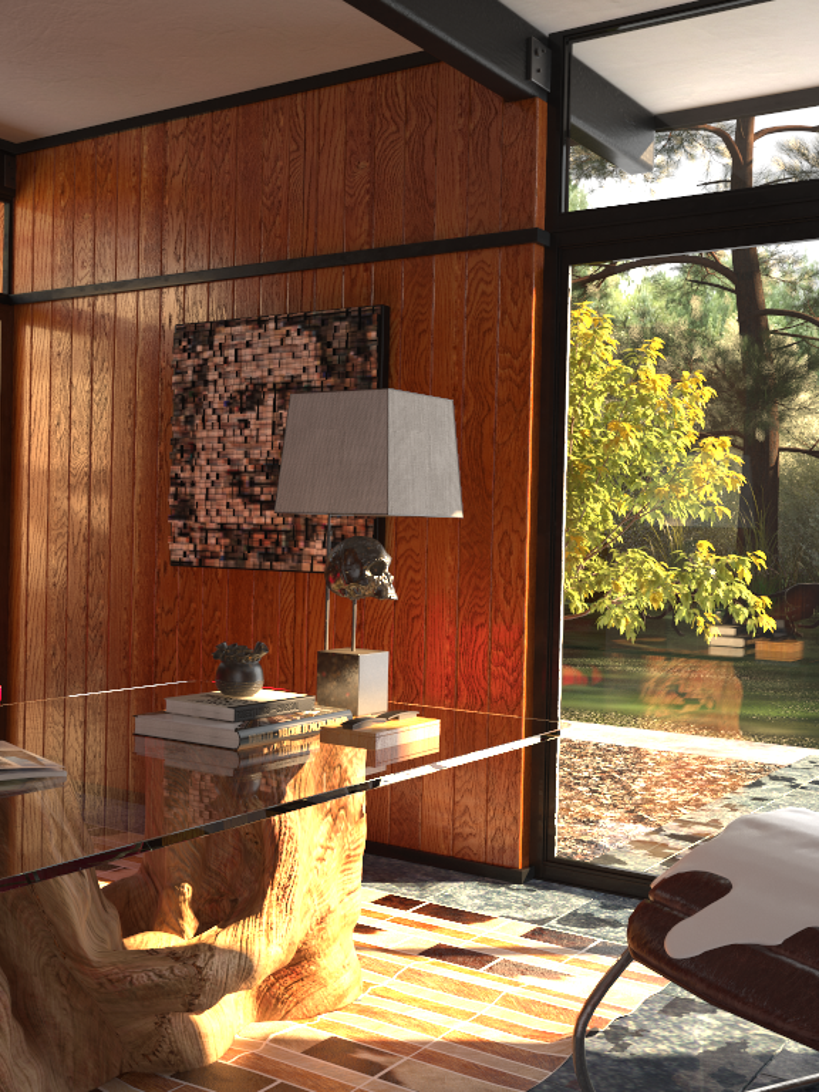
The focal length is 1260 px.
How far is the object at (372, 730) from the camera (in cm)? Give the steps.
Edge pixels: (322, 741), (438, 719)
Physical size ≈ 24.0 cm
Size in pixels = √((438 − 322)² + (741 − 719)²) = 118 px
Distance from the camera = focal length × physical size ÷ size in pixels = 1260 × 24.0 ÷ 118 = 256.3 cm
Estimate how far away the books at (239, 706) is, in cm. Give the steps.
Edge pixels: (165, 708), (315, 702)
Physical size ≈ 31.4 cm
Size in pixels = √((315 − 165)² + (708 − 702)²) = 150 px
Distance from the camera = focal length × physical size ÷ size in pixels = 1260 × 31.4 ÷ 150 = 263.8 cm
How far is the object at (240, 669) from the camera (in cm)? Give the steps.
Edge pixels: (239, 644), (239, 697)
Physical size ≈ 11.1 cm
Size in pixels = 697 − 644 = 53 px
Distance from the camera = focal length × physical size ÷ size in pixels = 1260 × 11.1 ÷ 53 = 263.9 cm
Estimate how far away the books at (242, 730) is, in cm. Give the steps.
Edge pixels: (134, 726), (349, 719)
Physical size ≈ 44.7 cm
Size in pixels = √((349 − 134)² + (726 − 719)²) = 215 px
Distance from the camera = focal length × physical size ÷ size in pixels = 1260 × 44.7 ÷ 215 = 262.0 cm
